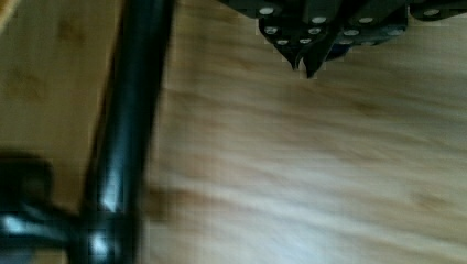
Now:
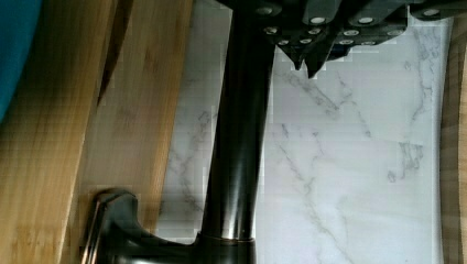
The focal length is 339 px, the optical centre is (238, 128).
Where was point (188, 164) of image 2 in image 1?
out of view
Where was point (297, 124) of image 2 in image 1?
out of view
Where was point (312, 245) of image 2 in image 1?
out of view
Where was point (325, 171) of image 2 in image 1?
out of view
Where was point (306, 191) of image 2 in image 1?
out of view
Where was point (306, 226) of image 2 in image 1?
out of view
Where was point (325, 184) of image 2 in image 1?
out of view
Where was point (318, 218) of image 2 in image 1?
out of view
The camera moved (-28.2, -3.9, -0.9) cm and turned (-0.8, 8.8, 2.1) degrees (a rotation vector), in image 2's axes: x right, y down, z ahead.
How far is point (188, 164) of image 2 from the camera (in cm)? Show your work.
Same point in image 1: out of view, so can't triangulate
Estimated depth ≈ 21.9 cm
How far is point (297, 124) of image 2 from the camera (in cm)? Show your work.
Same point in image 1: out of view, so can't triangulate
Estimated depth ≈ 23.0 cm
